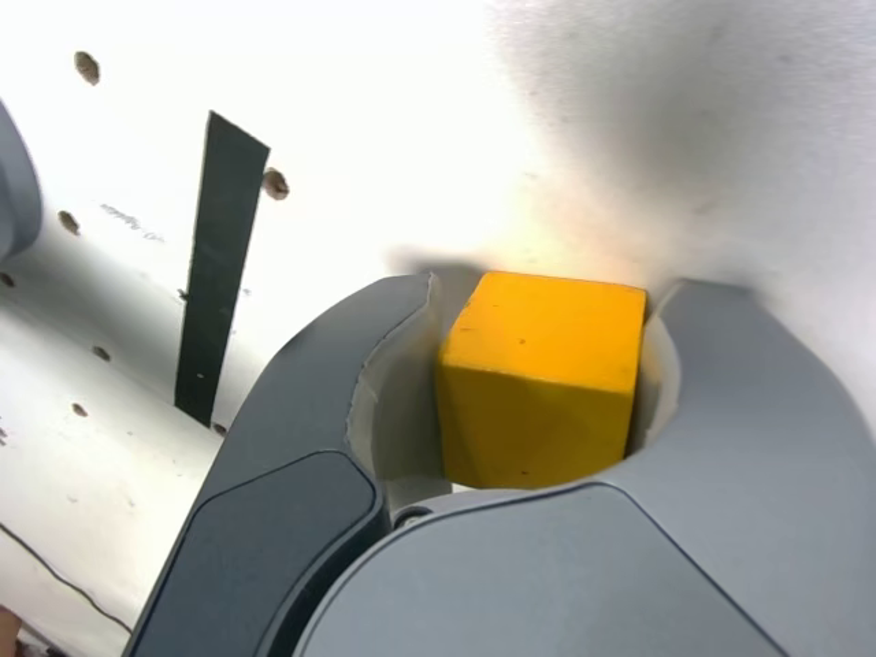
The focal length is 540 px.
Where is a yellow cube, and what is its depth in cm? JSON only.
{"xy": [537, 368], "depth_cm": 10.6}
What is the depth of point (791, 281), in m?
0.11
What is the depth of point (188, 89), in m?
0.14
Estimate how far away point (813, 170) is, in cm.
10.2
